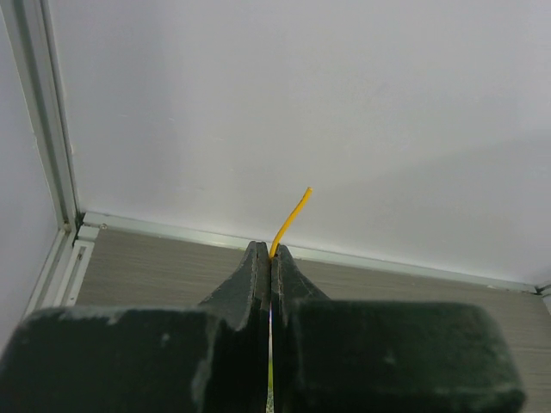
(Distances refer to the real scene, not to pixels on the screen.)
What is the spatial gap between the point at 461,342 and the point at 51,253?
0.663m

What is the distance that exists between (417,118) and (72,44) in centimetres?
44.1

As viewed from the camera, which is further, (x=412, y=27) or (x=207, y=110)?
(x=207, y=110)

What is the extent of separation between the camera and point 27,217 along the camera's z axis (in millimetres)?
446

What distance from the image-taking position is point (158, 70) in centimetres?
40.5

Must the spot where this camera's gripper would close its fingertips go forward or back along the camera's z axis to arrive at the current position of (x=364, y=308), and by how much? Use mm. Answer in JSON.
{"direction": "back", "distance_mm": 115}

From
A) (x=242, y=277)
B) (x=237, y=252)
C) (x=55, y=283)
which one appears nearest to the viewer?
(x=242, y=277)

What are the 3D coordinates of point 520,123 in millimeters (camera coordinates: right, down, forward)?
(351, -122, 481)

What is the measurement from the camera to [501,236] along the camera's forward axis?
0.730 m

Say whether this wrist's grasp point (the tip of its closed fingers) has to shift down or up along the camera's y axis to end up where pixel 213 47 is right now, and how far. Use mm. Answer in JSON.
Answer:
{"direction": "up", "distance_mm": 202}

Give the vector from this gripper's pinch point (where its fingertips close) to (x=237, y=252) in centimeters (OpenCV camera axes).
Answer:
(-7.4, 6.9, 51.9)

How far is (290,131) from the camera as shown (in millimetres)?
483

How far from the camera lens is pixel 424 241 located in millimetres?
737

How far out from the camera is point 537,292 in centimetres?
94.1

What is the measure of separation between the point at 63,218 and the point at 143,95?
0.295 m

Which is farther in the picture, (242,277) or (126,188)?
(126,188)

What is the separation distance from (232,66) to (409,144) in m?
0.285

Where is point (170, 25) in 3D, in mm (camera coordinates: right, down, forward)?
(-115, -198, 363)

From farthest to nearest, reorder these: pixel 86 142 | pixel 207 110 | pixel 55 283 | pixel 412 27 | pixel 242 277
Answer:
1. pixel 55 283
2. pixel 86 142
3. pixel 207 110
4. pixel 412 27
5. pixel 242 277

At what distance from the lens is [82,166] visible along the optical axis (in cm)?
52.6

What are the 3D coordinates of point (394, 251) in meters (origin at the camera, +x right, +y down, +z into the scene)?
(0.270, 0.099, 0.769)

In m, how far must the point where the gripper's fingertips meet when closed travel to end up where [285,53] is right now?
0.314

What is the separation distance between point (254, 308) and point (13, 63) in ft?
1.334

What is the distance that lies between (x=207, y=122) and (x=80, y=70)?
162 mm

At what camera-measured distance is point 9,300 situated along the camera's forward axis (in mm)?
436

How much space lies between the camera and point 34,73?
37.2cm

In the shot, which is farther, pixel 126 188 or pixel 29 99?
pixel 126 188
